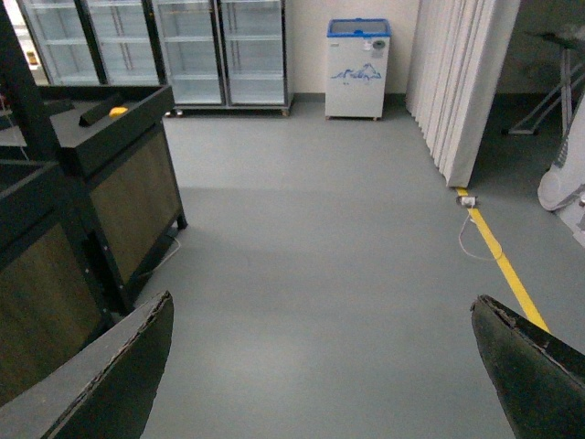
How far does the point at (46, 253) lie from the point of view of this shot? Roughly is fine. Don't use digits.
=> ninety-three centimetres
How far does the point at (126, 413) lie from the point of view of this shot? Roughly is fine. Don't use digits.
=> eight centimetres
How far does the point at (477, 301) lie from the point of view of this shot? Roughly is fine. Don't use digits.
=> ten centimetres
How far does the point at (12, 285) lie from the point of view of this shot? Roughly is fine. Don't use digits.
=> eighty-four centimetres
